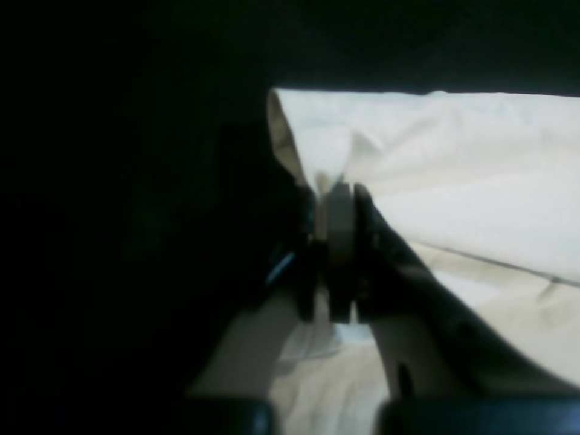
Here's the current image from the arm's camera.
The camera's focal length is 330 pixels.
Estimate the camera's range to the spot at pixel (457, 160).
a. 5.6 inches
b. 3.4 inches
a.
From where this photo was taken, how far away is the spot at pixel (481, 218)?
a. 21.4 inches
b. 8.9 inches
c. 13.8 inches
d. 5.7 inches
d.
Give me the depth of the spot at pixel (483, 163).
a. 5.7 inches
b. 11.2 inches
a.
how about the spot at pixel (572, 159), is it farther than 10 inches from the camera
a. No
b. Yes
a.
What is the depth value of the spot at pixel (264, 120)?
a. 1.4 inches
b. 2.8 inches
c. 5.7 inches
c.
